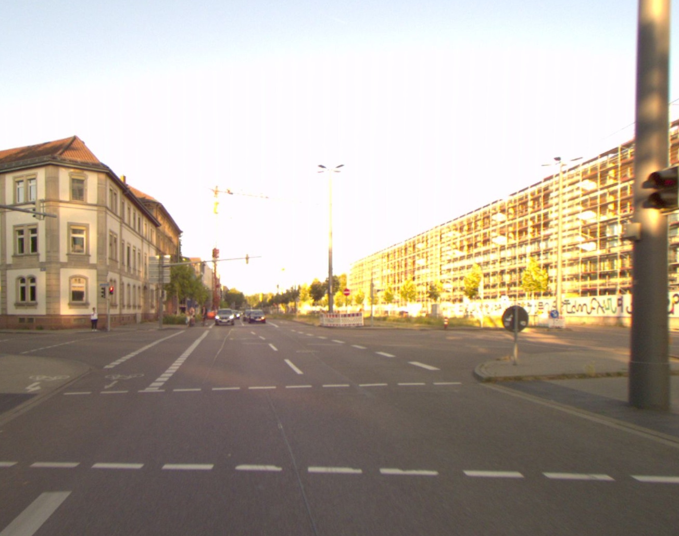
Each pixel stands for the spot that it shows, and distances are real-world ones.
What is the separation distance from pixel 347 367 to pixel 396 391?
3.72 m

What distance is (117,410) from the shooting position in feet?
23.7

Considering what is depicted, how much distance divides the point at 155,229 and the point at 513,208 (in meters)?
59.7

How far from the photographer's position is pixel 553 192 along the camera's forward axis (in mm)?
76984

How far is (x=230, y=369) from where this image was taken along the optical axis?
1235 cm

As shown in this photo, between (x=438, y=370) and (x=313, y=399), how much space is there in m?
4.71

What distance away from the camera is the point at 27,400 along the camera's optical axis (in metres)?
7.88

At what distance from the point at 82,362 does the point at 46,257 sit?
2284cm

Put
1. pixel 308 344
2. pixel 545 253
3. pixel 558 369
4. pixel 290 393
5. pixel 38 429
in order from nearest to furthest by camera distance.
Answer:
pixel 38 429 < pixel 290 393 < pixel 558 369 < pixel 308 344 < pixel 545 253

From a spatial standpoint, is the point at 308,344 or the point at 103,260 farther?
the point at 103,260

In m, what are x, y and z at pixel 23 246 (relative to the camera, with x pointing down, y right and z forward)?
(-2.04, -27.39, 36.85)

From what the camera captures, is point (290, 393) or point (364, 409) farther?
point (290, 393)

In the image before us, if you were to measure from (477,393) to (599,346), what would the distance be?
506 inches

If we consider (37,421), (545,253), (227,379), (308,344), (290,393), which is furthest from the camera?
(545,253)

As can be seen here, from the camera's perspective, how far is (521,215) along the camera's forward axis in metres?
81.7

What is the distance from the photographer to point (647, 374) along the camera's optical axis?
7.07 m

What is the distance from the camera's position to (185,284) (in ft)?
178

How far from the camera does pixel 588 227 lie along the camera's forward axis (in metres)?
69.5

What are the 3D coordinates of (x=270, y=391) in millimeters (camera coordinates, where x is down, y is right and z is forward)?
(2445, -1447, 9082)

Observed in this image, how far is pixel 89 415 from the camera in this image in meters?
6.92

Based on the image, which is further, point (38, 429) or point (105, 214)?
point (105, 214)

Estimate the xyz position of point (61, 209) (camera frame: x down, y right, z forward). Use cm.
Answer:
(-430, -2026, 3159)

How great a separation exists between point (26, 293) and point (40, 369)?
81.4 feet
